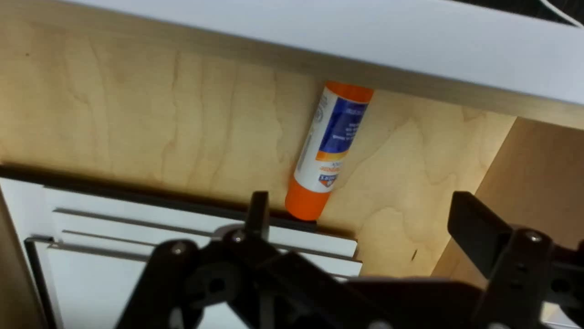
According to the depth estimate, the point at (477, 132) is 8 inches from the camera.
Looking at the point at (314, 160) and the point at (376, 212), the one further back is the point at (376, 212).
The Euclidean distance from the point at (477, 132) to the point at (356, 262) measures 5 inches.
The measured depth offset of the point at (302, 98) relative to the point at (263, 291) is 4 inches.
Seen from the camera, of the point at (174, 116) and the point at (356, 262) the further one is the point at (356, 262).
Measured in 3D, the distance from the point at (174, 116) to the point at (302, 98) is 3 inches.
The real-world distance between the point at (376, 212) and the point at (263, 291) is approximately 6 inches.
